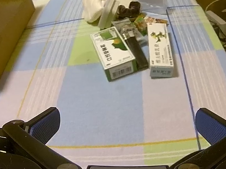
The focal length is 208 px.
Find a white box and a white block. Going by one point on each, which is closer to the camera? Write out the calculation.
White box: pixel (160, 50), depth ≈ 36.5 cm
White block: pixel (108, 15), depth ≈ 44.9 cm
Depths: 36.5 < 44.9
Closer: white box
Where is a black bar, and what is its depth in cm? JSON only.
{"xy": [135, 48], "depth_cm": 38.5}
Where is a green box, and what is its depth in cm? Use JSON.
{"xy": [114, 55], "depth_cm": 36.7}
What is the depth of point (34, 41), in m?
0.498
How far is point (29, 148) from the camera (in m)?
0.065
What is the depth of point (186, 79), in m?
0.346
